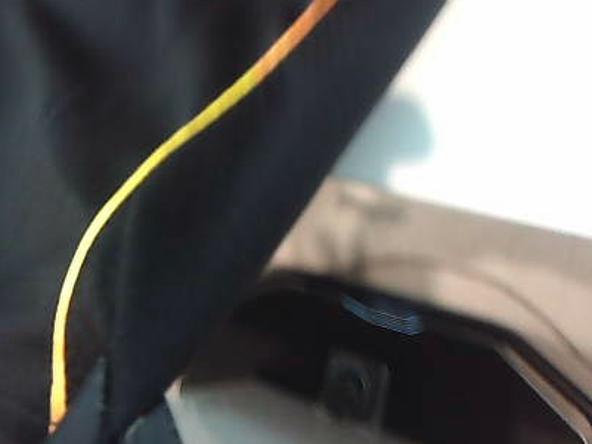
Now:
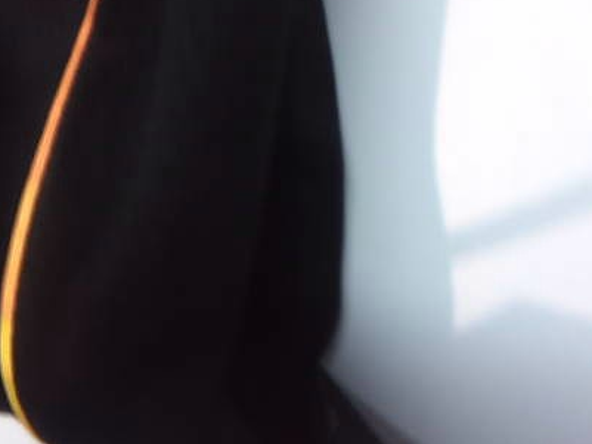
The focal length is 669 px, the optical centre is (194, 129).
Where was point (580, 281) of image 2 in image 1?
out of view
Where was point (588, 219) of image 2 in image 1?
out of view
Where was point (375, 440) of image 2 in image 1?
on the gripper
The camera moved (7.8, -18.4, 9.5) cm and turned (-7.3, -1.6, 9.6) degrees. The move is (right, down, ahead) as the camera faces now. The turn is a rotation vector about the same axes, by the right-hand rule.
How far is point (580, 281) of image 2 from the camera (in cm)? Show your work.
Match in image 1: out of view, so can't triangulate
Depth by eye ~ 8.5 cm
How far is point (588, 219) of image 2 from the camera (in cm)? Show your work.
Match in image 1: out of view, so can't triangulate
Depth by eye ~ 8.4 cm
